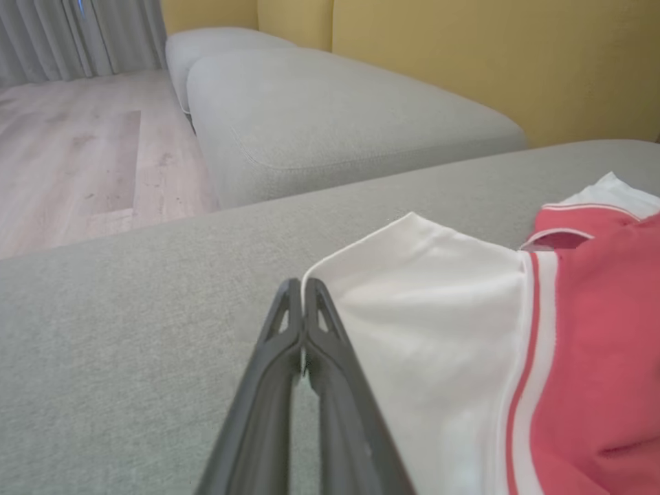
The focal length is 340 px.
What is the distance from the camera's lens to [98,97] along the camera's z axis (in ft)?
6.974

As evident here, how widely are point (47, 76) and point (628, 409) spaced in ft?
12.463

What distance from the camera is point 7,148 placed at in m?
1.417

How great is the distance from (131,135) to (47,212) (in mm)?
717

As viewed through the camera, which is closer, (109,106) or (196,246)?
(196,246)

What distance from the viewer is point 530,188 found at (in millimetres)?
344

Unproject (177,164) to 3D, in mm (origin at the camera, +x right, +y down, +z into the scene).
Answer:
(-605, -331, 1300)

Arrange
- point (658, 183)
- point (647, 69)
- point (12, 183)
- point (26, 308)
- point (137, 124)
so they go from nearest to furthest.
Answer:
point (26, 308)
point (658, 183)
point (647, 69)
point (12, 183)
point (137, 124)

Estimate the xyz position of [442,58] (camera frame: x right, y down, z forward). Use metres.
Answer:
(0.282, -0.477, 0.883)

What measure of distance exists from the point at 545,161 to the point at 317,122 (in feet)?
1.099

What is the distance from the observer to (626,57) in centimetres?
58.0

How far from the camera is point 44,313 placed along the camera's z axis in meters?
0.199

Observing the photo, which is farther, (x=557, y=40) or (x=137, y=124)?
(x=137, y=124)

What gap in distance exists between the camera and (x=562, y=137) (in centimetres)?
67.0

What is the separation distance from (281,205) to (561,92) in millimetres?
615

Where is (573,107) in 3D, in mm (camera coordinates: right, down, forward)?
(441, -255, 642)

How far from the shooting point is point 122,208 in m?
1.024

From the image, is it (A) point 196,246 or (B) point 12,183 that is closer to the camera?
(A) point 196,246

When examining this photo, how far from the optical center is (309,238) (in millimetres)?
270

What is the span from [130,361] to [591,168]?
491 mm

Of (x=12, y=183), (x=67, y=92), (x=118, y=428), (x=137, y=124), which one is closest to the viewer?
(x=118, y=428)

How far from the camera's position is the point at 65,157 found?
4.403 feet

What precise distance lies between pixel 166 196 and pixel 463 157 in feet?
3.018
